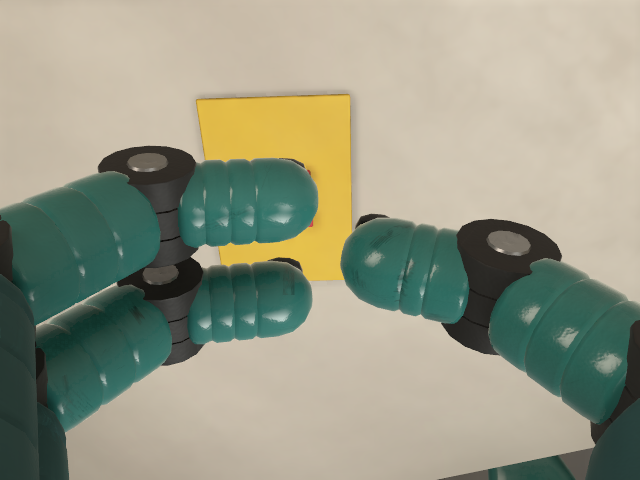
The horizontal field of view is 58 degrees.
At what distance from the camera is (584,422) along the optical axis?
0.467m

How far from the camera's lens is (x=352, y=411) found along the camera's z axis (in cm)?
46.7

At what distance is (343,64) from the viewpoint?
0.324m

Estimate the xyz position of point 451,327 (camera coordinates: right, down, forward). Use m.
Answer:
(0.024, 0.016, 0.107)

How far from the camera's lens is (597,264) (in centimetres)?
38.9

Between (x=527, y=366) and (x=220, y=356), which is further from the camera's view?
(x=220, y=356)

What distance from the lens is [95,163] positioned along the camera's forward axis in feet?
1.178

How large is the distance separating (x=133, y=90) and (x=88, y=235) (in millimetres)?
276

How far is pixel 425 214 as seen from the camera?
372 millimetres

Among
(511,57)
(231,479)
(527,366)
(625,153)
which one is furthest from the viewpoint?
(231,479)

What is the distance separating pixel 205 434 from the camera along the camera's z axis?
48.5 centimetres

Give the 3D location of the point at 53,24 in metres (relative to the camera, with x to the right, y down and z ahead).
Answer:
(-0.147, -0.119, 0.317)

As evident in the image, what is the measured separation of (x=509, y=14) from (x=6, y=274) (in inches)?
11.86

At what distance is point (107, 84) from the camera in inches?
13.11

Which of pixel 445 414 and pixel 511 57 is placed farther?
pixel 445 414

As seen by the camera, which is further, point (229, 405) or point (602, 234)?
point (229, 405)

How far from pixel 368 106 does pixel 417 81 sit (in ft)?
0.102

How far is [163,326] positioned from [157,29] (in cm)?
25.8

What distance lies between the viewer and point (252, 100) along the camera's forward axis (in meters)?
0.333

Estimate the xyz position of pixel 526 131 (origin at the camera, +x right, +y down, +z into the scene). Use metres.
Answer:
(0.123, -0.064, 0.342)

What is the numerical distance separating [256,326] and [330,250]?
0.273 meters

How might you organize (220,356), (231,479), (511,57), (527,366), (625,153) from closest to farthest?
(527,366) < (511,57) < (625,153) < (220,356) < (231,479)
